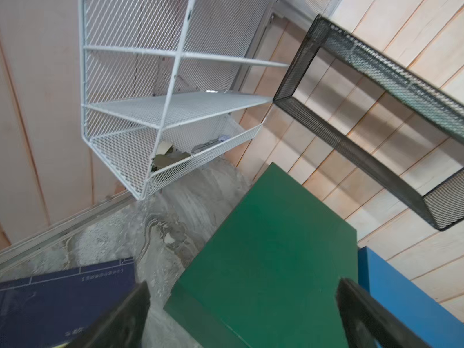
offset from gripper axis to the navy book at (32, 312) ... Left: 25.2 cm / down: 15.1 cm
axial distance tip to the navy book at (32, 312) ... 7.7 cm
